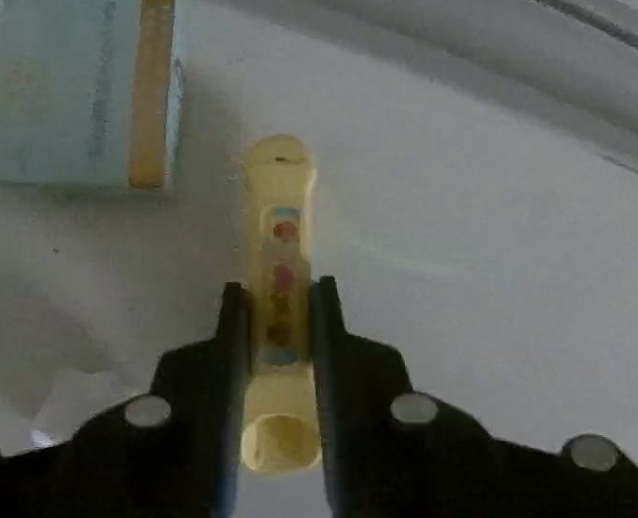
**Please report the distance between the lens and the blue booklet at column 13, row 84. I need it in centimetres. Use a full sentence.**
The blue booklet at column 13, row 84 lies at roughly 11.8 cm from the camera.

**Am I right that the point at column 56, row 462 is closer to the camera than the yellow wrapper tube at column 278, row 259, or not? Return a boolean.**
True

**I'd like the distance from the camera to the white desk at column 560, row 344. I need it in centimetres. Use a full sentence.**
In camera coordinates, the white desk at column 560, row 344 has a depth of 14.3 cm.

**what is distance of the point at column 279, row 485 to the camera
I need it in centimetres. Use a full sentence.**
The camera sees the point at column 279, row 485 at a depth of 13.1 cm.

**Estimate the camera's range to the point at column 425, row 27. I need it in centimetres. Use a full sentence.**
The range from the camera to the point at column 425, row 27 is 14.5 cm.

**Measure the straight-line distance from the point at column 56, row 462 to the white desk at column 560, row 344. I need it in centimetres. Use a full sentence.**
Measured point to point, the point at column 56, row 462 and the white desk at column 560, row 344 are 12.2 cm apart.

